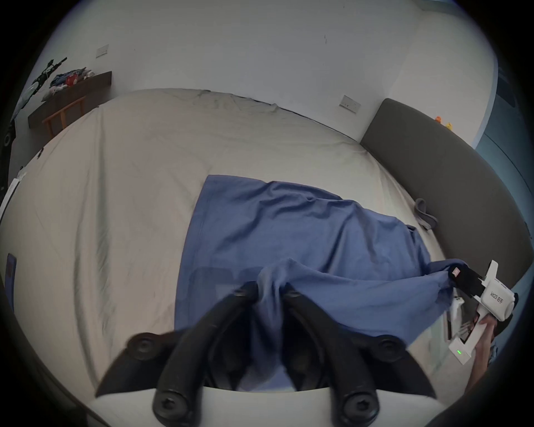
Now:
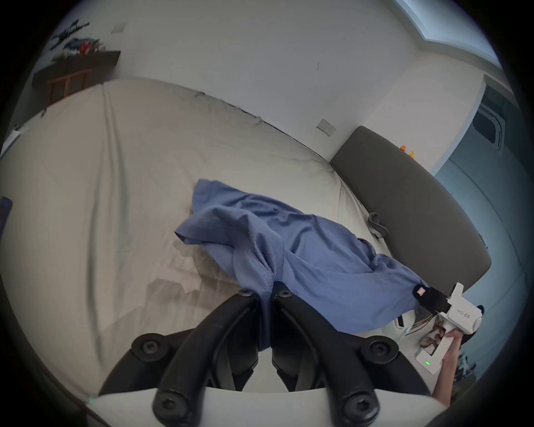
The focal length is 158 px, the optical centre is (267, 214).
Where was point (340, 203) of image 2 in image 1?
[383, 193]
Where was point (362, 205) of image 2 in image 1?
[405, 191]
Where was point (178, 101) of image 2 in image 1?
[178, 104]
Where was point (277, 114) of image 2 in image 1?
[293, 98]
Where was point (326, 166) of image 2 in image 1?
[358, 147]
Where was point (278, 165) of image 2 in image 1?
[306, 156]
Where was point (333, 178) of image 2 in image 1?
[369, 161]
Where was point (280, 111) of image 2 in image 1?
[296, 93]
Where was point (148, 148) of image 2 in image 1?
[136, 168]
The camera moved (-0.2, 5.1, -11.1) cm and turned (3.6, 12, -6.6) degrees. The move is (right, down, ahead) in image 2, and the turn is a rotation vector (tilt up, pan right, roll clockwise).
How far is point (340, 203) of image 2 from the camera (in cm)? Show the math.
Match in image 1: (383, 193)
Lens distortion: too large to triangulate
Depth: about 73.5 cm
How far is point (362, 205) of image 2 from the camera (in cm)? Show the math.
Match in image 1: (405, 191)
Lens distortion: too large to triangulate
Depth: about 99.0 cm
